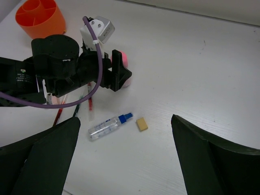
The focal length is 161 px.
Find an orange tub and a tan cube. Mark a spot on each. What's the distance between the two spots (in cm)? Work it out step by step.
Orange tub: pixel (41, 16), depth ≈ 53.6 cm
Tan cube: pixel (141, 124), depth ≈ 44.0 cm
Offset in the image plane ≈ 48.2 cm
Depth offset = 53.6 − 44.0 = 9.6 cm
Distance = √(offset in the image plane² + depth offset²) = √(48.2² + 9.6²) = 49.1 cm
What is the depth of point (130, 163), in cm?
41.3
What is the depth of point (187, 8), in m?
0.614
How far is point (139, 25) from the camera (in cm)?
60.5
